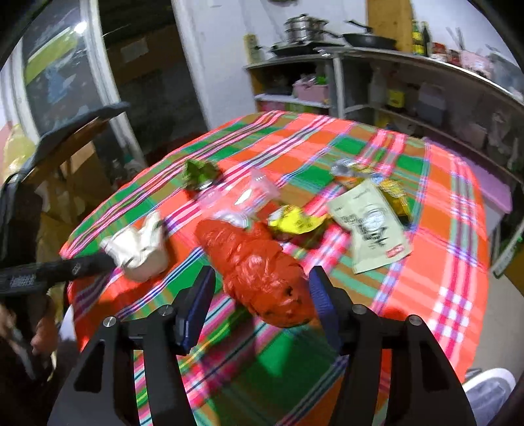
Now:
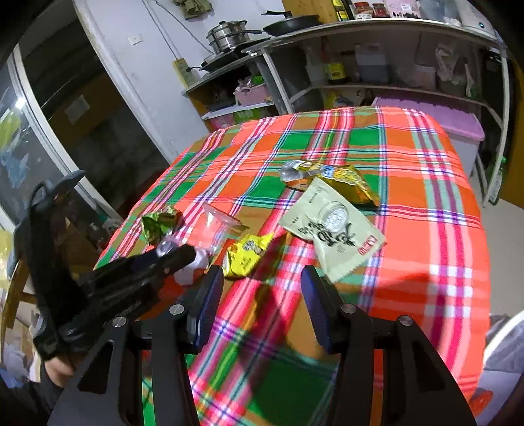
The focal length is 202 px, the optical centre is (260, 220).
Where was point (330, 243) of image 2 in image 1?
[364, 238]
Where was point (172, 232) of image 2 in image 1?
[210, 184]
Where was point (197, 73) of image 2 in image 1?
[264, 54]
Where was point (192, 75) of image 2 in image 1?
[258, 54]
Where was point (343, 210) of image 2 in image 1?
[383, 215]
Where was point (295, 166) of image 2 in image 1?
[348, 165]
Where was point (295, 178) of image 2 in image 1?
[344, 175]
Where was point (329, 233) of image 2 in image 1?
[365, 230]
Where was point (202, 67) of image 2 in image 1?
[271, 50]
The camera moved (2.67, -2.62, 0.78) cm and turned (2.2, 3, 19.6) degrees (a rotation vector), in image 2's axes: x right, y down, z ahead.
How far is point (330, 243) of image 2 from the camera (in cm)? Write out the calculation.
Match in image 1: (364, 238)
Lens distortion: too large to triangulate
Depth ≈ 14.7 cm
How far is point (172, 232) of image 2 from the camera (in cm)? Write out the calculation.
Match in image 1: (210, 184)
Lens distortion: too large to triangulate
Depth ≈ 26.3 cm
